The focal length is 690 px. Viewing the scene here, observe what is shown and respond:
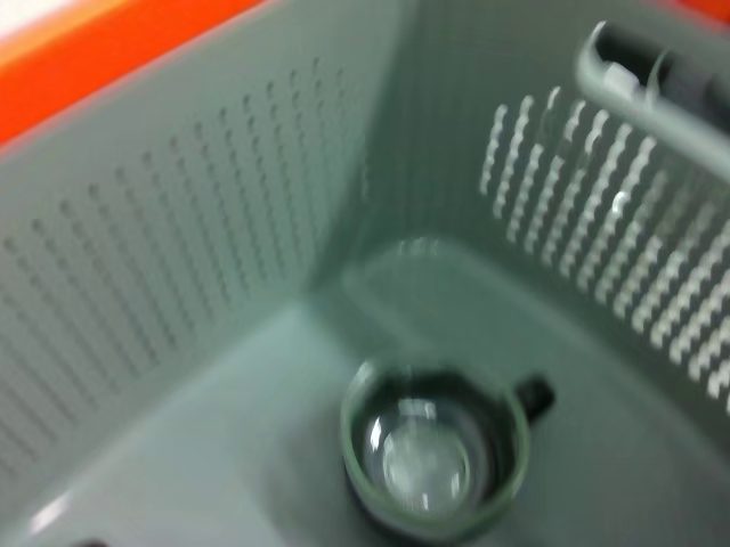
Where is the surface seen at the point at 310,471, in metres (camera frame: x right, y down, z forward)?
(-0.024, 0.097, 0.348)

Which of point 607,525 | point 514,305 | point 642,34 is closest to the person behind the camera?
point 642,34

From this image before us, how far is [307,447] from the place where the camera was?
1.165 ft

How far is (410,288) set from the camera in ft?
1.336

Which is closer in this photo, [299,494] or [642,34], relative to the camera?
[642,34]

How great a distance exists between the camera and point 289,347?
0.386m

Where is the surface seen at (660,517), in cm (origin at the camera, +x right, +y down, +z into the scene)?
(14.4, 11.5, 33.4)

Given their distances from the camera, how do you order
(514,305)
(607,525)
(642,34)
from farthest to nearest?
1. (514,305)
2. (607,525)
3. (642,34)

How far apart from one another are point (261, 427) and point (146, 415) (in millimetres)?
59

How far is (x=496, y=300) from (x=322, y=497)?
14.9cm

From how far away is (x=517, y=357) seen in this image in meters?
0.383

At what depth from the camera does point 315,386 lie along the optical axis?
0.373 metres

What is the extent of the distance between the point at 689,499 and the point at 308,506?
18.4 centimetres

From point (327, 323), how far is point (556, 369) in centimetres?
12.8

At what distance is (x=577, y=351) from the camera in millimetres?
384

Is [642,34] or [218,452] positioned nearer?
[642,34]

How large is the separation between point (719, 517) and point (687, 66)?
21.4 cm

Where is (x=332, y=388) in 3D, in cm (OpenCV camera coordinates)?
(-1.4, 5.9, 37.3)

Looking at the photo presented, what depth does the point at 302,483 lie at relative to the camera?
1.131 feet

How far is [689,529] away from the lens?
331 millimetres

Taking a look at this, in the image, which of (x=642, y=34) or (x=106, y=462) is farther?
(x=106, y=462)

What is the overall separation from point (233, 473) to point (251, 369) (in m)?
0.057

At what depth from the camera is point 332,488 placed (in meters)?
0.344
